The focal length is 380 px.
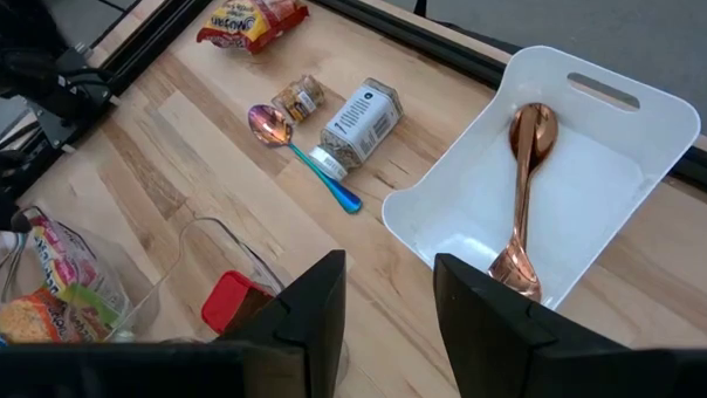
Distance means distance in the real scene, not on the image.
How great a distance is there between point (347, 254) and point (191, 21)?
524 mm

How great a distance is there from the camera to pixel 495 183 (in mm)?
353

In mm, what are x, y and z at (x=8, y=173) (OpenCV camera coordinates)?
(-546, -40, 602)

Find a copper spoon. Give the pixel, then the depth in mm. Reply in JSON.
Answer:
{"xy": [522, 196], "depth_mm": 323}

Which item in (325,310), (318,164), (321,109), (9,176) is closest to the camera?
(325,310)

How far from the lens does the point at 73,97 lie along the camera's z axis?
23.67 inches

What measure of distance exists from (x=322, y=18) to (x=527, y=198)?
38.2 centimetres

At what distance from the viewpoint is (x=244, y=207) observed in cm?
45.2

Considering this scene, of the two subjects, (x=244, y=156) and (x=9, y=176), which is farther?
(x=9, y=176)

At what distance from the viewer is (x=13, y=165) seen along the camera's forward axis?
609 mm

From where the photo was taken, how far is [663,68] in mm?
1203

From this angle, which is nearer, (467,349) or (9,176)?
(467,349)

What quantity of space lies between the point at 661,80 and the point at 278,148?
132.4cm

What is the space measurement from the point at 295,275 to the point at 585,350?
355mm

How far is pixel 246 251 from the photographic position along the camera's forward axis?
1.397ft

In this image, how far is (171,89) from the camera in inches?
23.44

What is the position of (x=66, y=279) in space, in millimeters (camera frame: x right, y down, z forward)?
(-259, 72, 341)

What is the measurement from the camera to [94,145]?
23.92 inches
